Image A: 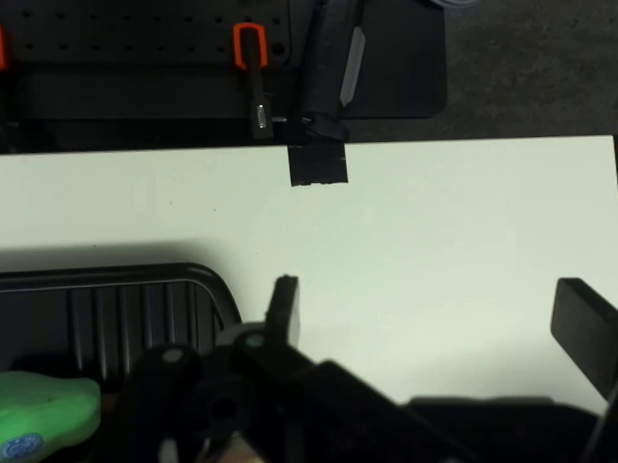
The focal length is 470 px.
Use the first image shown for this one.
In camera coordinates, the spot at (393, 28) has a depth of 46 cm.
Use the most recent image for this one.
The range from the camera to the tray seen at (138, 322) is 38 cm.
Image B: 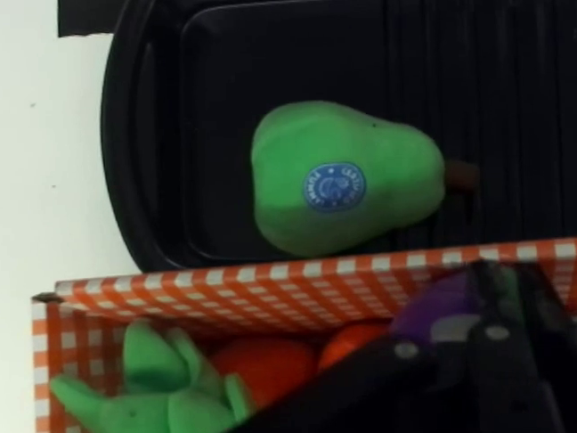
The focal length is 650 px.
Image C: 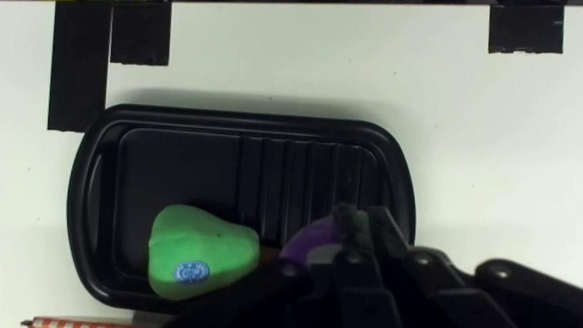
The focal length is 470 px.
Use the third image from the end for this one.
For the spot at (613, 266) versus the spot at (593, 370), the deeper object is the spot at (613, 266).
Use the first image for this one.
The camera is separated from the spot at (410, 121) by 50 cm.
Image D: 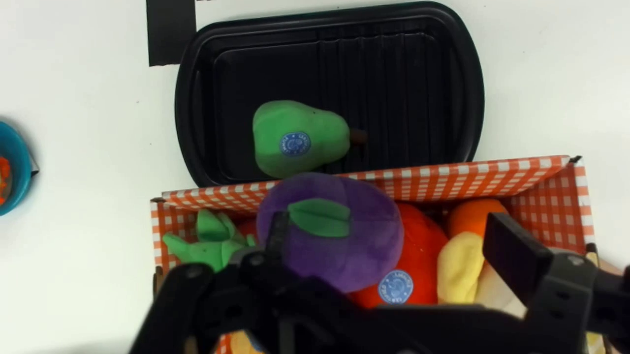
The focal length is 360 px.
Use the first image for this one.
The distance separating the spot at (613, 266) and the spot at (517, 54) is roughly 105 cm.
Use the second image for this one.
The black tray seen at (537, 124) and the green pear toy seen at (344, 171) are 10 cm apart.
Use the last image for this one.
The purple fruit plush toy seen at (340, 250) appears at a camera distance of 17 cm.
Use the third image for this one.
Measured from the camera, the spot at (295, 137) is 35 cm away.
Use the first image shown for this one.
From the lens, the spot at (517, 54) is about 131 cm away.
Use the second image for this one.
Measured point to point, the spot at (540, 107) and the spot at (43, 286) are 25 cm apart.
